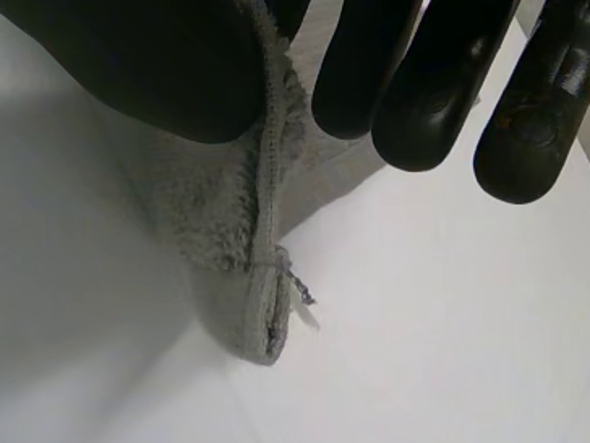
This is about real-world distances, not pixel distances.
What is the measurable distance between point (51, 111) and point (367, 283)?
0.494 feet

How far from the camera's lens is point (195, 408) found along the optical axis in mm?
195

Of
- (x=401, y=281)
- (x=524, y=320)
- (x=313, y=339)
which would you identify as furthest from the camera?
(x=524, y=320)

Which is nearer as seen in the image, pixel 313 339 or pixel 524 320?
pixel 313 339

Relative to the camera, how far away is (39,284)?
0.172 meters

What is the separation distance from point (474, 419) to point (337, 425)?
0.333ft

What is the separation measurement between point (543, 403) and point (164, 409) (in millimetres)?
264

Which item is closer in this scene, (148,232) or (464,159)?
(148,232)

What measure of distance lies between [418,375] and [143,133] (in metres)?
0.162

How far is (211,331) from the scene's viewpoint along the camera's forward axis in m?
0.210

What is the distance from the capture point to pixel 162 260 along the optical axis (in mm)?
205

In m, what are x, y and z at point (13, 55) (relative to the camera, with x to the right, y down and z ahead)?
(-0.083, -0.049, 0.189)

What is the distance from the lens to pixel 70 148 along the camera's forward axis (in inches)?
7.57

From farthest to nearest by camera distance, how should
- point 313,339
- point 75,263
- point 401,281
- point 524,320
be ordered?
point 524,320 → point 401,281 → point 313,339 → point 75,263

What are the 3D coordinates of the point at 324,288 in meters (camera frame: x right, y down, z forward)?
(0.012, 0.027, 0.260)

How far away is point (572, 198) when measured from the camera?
0.553 metres

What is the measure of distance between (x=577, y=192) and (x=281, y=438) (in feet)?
1.472

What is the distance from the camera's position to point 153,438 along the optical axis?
0.597 ft

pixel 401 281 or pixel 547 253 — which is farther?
pixel 547 253

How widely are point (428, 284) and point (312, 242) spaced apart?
85 millimetres

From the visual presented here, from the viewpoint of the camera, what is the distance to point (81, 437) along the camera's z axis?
0.550ft

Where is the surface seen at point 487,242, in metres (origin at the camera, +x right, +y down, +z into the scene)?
(0.118, 0.013, 0.389)

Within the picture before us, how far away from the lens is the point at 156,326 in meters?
0.195
